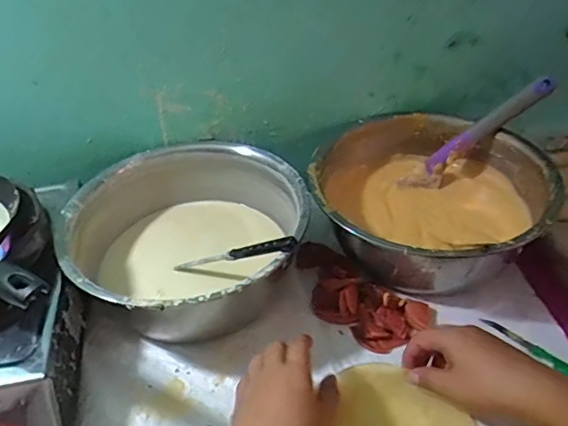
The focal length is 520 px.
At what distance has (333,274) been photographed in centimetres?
68.5

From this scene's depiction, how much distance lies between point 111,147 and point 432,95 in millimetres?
485

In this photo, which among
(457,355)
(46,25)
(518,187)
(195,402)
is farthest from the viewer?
(518,187)

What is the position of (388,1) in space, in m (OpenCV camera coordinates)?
(0.154, -0.312, 0.777)

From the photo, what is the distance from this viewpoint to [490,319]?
648mm

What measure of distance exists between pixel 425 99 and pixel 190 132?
361 mm

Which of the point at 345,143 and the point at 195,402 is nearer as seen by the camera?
the point at 195,402

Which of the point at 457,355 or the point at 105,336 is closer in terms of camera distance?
the point at 457,355

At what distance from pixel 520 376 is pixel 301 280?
0.996ft

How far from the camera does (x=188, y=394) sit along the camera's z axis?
590 millimetres

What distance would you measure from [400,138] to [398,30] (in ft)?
0.620

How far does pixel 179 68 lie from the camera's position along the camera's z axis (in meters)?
0.736

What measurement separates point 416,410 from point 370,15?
582mm

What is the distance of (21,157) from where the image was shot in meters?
0.758

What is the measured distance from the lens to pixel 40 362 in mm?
508

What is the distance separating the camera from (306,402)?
45.1 centimetres

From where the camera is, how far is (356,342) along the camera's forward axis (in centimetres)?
63.8

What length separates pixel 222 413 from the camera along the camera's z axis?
22.36 inches

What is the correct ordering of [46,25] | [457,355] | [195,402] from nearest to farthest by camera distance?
[457,355], [195,402], [46,25]

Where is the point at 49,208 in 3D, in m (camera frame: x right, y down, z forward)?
(-0.324, -0.007, 0.717)

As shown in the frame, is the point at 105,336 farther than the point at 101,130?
No

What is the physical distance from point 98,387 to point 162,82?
40.6 cm

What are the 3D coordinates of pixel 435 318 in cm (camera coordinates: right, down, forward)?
(18.7, 13.0, 65.5)
